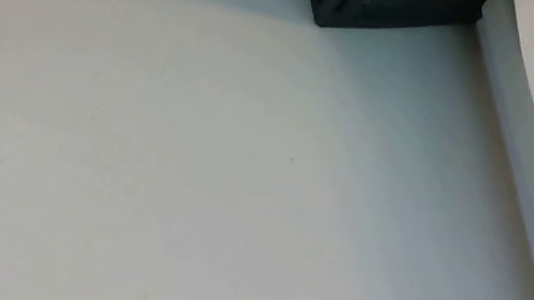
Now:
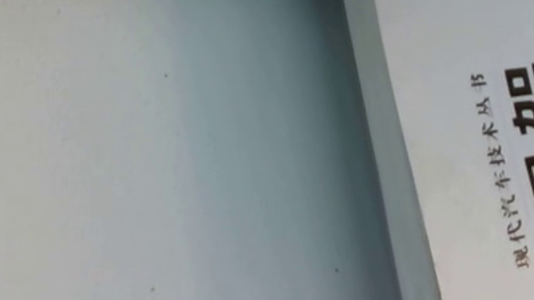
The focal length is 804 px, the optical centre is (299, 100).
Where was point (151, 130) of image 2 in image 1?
[279, 205]
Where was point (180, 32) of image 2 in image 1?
[302, 125]
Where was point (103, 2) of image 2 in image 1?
[240, 103]
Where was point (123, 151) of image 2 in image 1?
[257, 222]
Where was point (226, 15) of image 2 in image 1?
[339, 110]
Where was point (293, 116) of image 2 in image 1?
[398, 194]
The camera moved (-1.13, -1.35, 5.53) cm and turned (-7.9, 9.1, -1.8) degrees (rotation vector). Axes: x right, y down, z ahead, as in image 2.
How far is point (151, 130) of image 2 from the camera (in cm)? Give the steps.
Match in image 1: (279, 205)
Lens distortion: small
With the camera's turn undone = (279, 205) rotated by (7.9, -9.1, 1.8) degrees = (149, 91)
Parallax in y = 91 - 130 = -39 px
Pixels from centre = 91 - 100 = -9 px
Depth = (focal length * move down - pixels from centre * move ahead) / parallax = (804 * (-1.35) - (-9) * 5.53) / (-39) = (-1085.4 - (-49.77)) / (-39) = -1035.63 / (-39) = 26.6 cm
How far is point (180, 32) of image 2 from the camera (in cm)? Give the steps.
Match in image 1: (302, 125)
Lens distortion: small
With the camera's turn undone = (302, 125) rotated by (7.9, -9.1, 1.8) degrees = (174, 11)
Parallax in y = 11 - 32 = -21 px
Pixels from centre = 11 - 100 = -89 px
Depth = (focal length * move down - pixels from centre * move ahead) / parallax = (804 * (-1.35) - (-89) * 5.53) / (-21) = (-1085.4 - (-492.17)) / (-21) = -593.23 / (-21) = 28.2 cm
